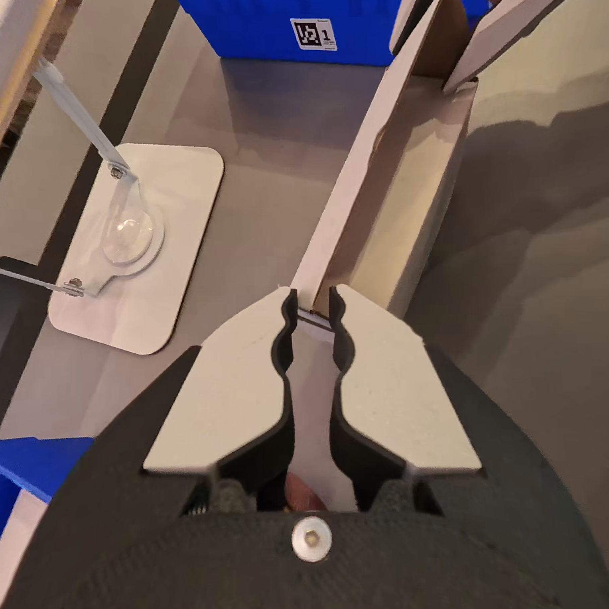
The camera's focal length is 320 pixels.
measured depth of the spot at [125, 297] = 339 millimeters
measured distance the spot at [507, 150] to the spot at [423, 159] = 150 millimeters
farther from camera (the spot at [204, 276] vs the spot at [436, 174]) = the spot at [204, 276]
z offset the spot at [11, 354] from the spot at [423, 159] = 205 millimeters
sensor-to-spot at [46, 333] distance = 365 millimeters
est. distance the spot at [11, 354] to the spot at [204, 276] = 254 millimeters
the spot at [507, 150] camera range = 263 millimeters
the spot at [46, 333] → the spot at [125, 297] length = 112 millimeters
